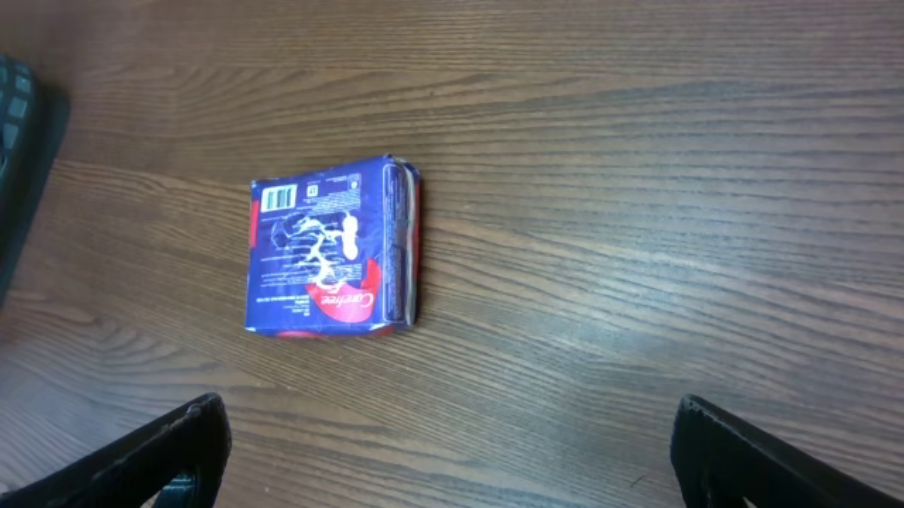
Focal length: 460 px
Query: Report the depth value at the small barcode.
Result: About 34.2 centimeters from the camera.
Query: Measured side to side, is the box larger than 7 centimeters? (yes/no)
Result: yes
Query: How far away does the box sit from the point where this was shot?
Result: Close to 31.6 centimeters.
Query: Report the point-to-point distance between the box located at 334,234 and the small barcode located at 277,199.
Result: Straight line: 6.2 centimeters.
